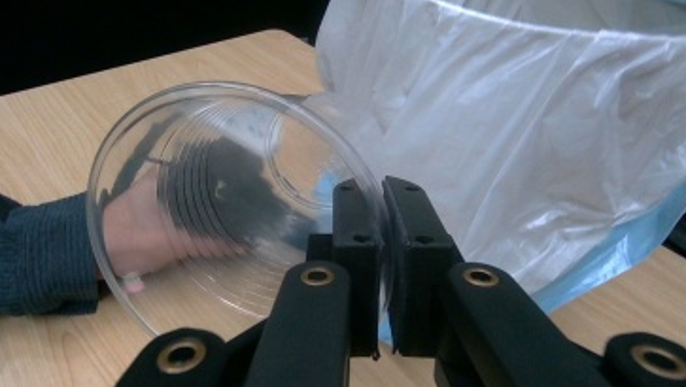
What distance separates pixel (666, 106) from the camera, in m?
That's 0.179 m.

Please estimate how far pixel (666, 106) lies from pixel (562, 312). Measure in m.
It comes to 0.227 m.

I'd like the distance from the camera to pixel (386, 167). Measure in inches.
Roughly 8.4 in from the viewpoint.

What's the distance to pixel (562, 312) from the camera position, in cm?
About 35.1 cm.

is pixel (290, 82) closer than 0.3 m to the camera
No.

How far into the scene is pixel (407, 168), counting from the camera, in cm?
About 20.7 cm.

